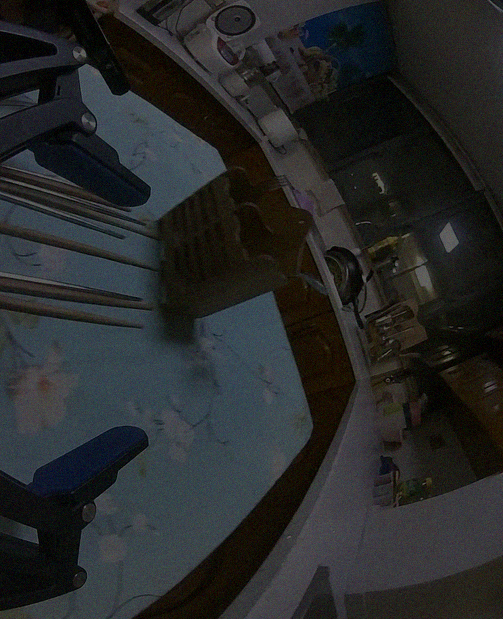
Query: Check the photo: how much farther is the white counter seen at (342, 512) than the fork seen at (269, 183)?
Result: ~3.7 inches
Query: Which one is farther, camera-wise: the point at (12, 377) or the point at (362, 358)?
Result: The point at (362, 358)
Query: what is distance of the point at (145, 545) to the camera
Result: ~6.3 inches
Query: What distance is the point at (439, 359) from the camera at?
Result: ~63.9 inches
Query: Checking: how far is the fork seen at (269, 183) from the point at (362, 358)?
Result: ~51.4 inches
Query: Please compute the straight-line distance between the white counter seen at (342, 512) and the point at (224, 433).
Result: ~14.3 inches
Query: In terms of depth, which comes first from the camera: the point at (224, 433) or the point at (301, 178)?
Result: The point at (224, 433)
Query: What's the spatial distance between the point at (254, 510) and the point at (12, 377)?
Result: ~17.5 inches
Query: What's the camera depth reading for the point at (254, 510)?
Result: ~15.8 inches
